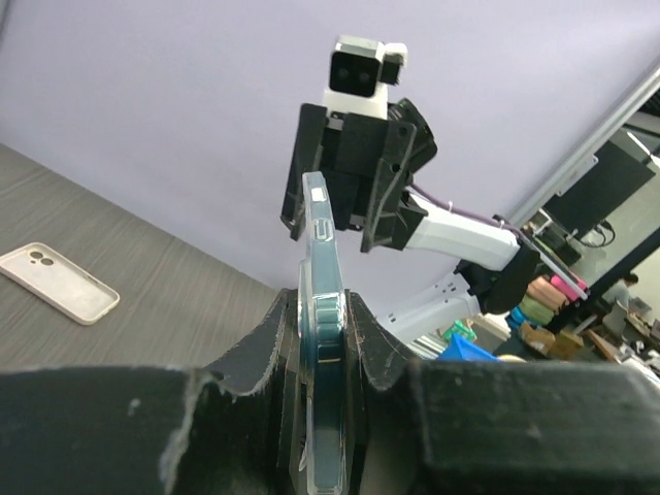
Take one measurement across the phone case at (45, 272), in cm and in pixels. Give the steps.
Real size ≈ 15.4 cm
Edges: (12, 251), (106, 313)
Apparent size = sqrt((106 - 12)^2 + (313 - 251)^2) = 113 px
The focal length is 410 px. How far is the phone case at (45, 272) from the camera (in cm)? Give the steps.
Depth = focal length * real size / apparent size = 410 * 15.4 / 113 = 55.9 cm
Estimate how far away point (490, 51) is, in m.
0.717
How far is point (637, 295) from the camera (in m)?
4.877
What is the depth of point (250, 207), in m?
0.841
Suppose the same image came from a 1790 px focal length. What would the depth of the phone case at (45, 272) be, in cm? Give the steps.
Depth = focal length * real size / apparent size = 1790 * 15.4 / 113 = 243.9 cm
